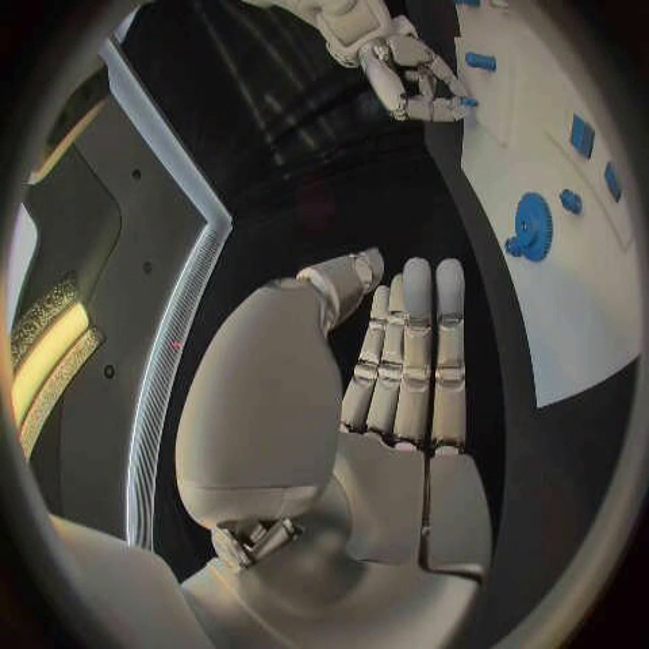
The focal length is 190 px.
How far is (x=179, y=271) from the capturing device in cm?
133.0

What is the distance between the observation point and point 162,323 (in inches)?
47.52

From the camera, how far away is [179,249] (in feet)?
4.287

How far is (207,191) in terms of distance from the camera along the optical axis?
1.465m

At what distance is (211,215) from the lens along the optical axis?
1531 mm

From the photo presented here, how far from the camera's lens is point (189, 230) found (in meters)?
1.375

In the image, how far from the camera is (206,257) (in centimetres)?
151.0
